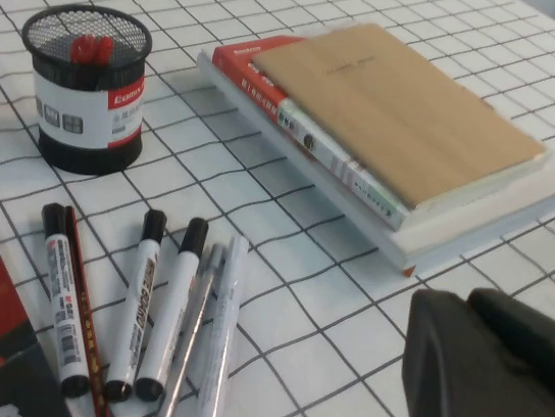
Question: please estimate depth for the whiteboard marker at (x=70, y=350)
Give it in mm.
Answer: Maybe 351 mm.

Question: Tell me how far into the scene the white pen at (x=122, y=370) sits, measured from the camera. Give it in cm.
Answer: Depth: 34.5 cm.

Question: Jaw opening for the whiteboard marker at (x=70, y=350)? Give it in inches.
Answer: roughly 0.6 in

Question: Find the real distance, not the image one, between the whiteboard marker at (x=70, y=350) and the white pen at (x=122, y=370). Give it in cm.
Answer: Just about 3.2 cm.

